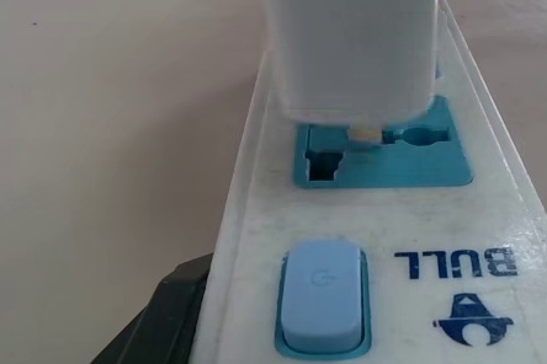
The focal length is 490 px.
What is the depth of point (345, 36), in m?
0.07
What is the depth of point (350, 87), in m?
0.07
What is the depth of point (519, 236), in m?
0.08
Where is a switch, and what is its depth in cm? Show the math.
Position in the image: (322, 314)
Edge pixels: (281, 297), (362, 297)
Apparent size = 362 - 281 = 81 px
Real size ≈ 1.1 cm
Distance from the camera = focal length × real size / apparent size = 490 × 1.1 / 81 = 6.7 cm
